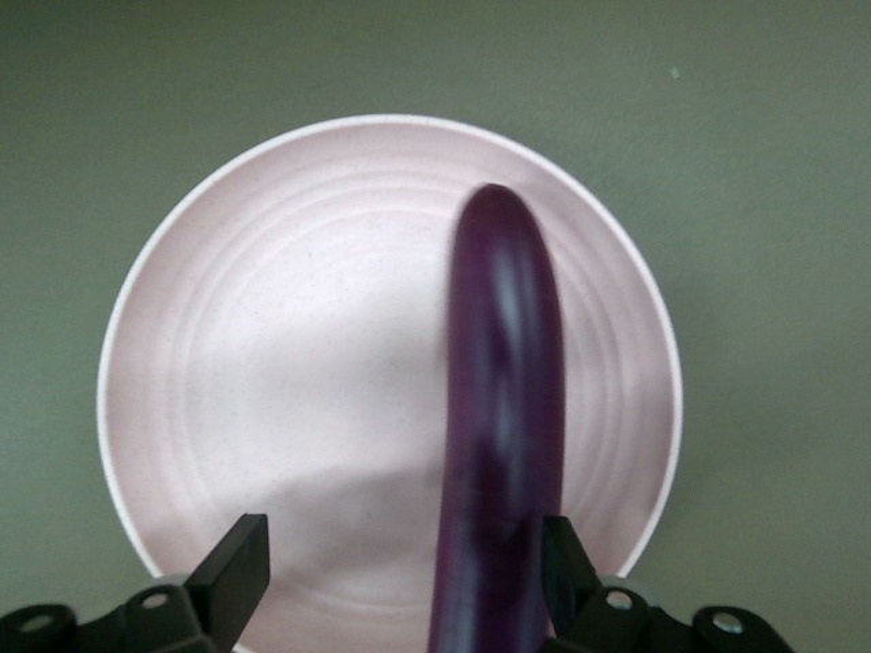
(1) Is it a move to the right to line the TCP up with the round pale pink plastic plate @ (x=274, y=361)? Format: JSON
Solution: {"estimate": false}
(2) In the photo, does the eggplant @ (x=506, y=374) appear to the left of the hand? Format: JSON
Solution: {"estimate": false}
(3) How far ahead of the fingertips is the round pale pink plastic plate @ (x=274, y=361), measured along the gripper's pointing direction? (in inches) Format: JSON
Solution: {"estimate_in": 1.4}
